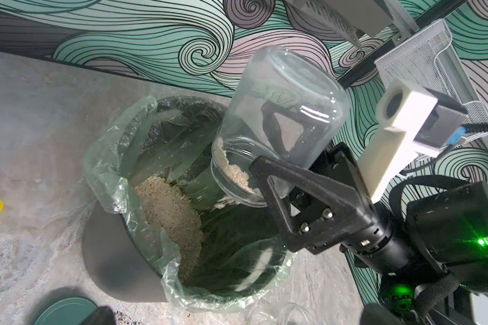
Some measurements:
Prompt: Is the big jar at (287,100) close enough for the gripper's fingertips, given they can travel 0.05 m at most? Write 1 for yes and 0 for no.
Response: 0

Prompt: Right or left — which way should the gripper go to line up with the oatmeal at (172,214)?
Response: Left

Prompt: If the oatmeal at (172,214) were slid to the big jar at (287,100), which way would it move in the image, down or up?
Response: Up

Prompt: For the big jar at (287,100) to reach the oatmeal at (172,214), which depth direction relative to the camera is needed: farther or closer?
Response: Farther

